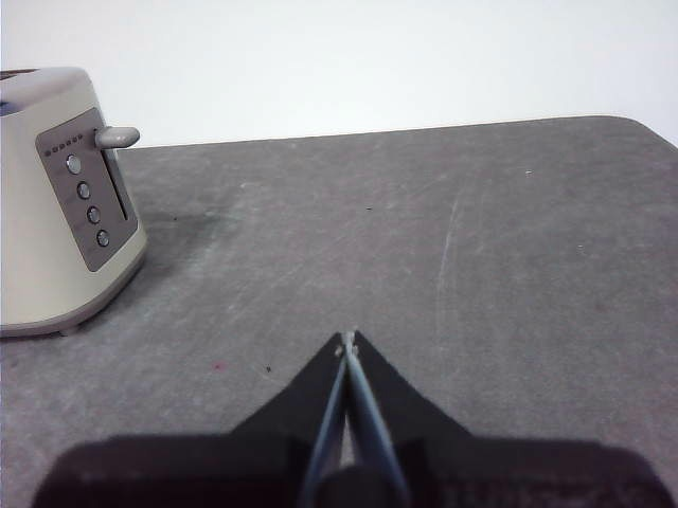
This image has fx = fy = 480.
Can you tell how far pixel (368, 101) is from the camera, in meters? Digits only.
0.734
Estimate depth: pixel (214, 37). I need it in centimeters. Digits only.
70.2
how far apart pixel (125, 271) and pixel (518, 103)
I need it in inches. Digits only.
23.3
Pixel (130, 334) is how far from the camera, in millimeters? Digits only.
369
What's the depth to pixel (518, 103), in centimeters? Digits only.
71.7
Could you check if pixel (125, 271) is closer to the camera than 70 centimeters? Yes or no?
yes
